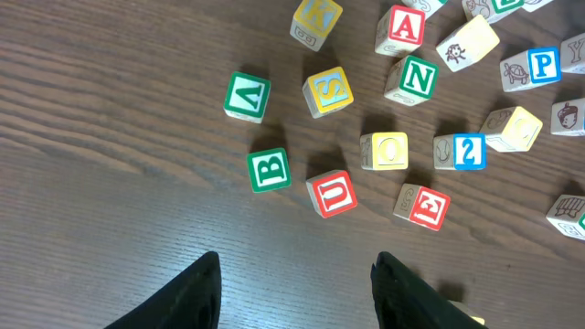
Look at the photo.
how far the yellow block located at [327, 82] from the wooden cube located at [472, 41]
12.9cm.
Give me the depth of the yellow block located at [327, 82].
23.1cm.
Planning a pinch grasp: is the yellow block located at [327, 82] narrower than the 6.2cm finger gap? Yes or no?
Yes.
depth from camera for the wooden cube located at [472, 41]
24.5cm.
